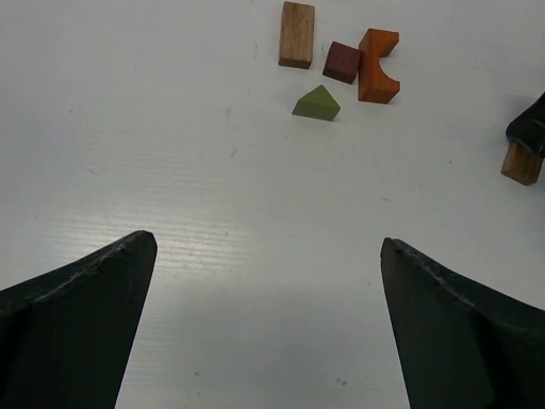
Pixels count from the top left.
The brown cube at (342, 63) is at a depth of 380 millimeters.
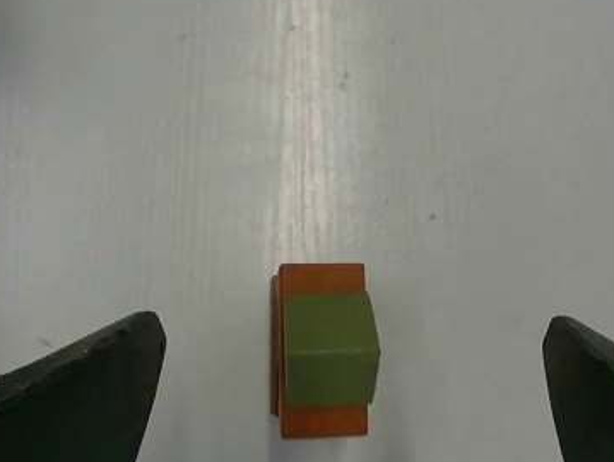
The spot at pixel (82, 156) is at a depth of 308 millimeters.
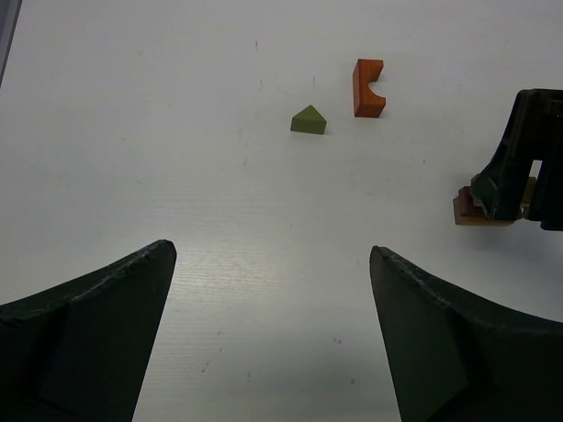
The olive-green triangle at (309, 121) is at a depth of 393 millimeters.
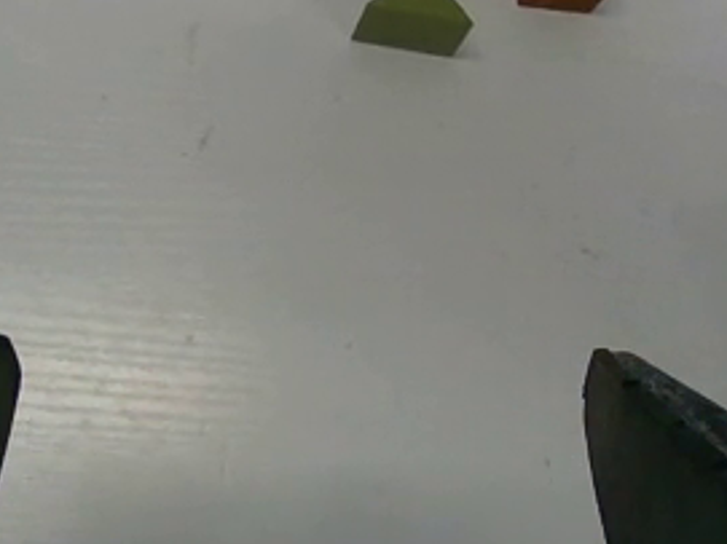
The spot at pixel (500, 154) is at a depth of 384 millimeters.
